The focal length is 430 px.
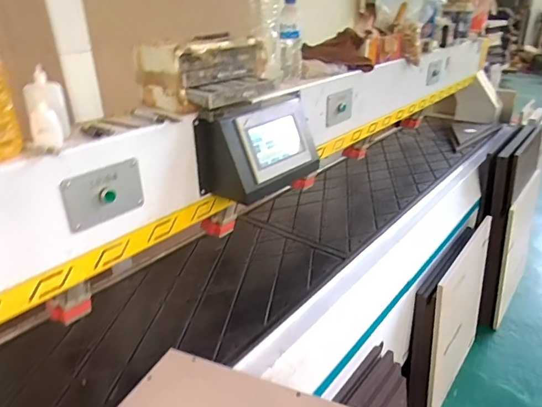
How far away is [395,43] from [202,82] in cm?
92.9

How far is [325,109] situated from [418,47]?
30.47 inches

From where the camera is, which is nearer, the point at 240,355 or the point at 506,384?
the point at 240,355

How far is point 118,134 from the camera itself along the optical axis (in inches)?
30.68

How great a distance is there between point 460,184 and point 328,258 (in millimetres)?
1030

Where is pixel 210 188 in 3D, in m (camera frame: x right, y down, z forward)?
(-0.138, -0.033, 0.975)

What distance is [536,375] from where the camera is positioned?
1957mm

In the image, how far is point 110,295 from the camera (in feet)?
3.634

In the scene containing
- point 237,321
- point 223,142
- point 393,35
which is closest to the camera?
point 223,142

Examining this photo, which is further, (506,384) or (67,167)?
(506,384)

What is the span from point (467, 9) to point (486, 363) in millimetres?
1900

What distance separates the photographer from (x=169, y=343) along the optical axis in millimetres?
954

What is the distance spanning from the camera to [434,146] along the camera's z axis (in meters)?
2.247

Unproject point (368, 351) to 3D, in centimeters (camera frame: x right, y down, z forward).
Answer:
(29.2, 44.5, 129.1)

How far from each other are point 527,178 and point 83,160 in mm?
2245

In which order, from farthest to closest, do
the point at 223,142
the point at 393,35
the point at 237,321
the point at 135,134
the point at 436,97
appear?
1. the point at 436,97
2. the point at 393,35
3. the point at 237,321
4. the point at 223,142
5. the point at 135,134

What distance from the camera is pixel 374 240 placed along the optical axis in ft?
4.518

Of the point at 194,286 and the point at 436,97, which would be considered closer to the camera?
the point at 194,286

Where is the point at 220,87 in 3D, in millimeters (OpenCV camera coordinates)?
(-110, -255, 941)

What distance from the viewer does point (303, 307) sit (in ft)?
3.586

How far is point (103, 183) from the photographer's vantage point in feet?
2.516

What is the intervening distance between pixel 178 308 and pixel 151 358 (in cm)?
16.1

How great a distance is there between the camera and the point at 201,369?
0.843 m
